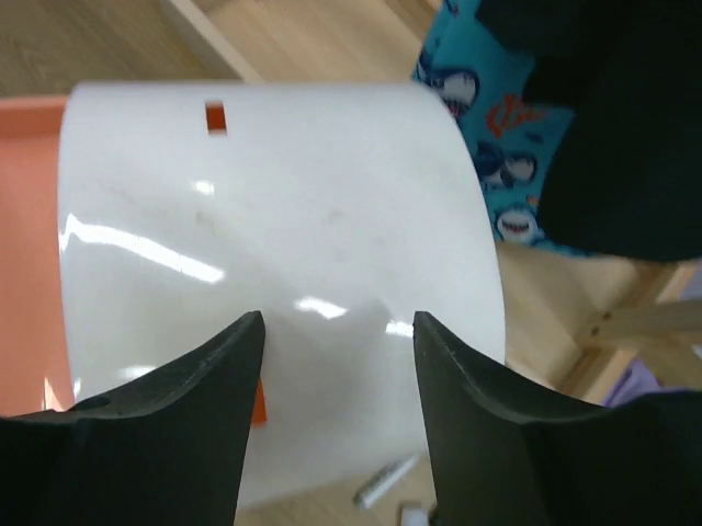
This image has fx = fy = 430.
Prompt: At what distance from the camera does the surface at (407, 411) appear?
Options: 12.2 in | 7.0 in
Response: 7.0 in

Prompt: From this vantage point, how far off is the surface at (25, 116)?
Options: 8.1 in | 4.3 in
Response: 8.1 in

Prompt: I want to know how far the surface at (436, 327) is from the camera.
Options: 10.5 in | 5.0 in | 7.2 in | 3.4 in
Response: 5.0 in

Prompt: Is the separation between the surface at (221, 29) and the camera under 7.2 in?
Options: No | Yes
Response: No

